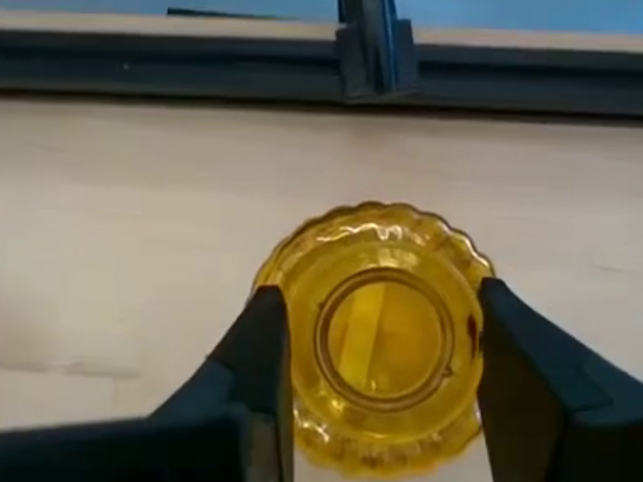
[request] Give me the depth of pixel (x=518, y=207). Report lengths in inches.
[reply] Approximately 7.6 in.
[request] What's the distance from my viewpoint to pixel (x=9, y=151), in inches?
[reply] Maybe 8.0 in.
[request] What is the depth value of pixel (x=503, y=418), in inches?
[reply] Roughly 3.4 in from the viewpoint.
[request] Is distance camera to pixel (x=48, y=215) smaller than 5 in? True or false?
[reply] false
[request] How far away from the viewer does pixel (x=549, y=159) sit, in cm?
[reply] Approximately 19.6 cm.
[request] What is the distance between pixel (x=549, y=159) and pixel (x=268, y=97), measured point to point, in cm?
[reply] It comes to 10.4 cm.
